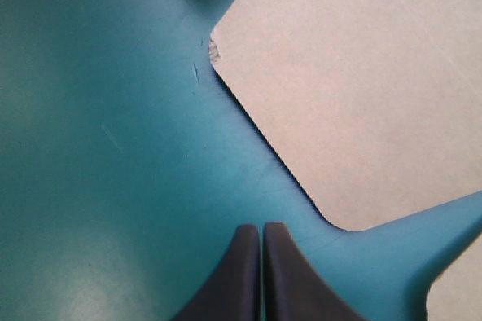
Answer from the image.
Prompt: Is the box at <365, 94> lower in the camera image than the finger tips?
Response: No.

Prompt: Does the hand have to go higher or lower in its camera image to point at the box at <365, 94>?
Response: Up.

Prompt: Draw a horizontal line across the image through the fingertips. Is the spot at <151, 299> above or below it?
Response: Below.

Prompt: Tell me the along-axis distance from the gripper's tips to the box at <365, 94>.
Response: 10.2 centimeters.

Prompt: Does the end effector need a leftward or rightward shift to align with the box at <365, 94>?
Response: Right.

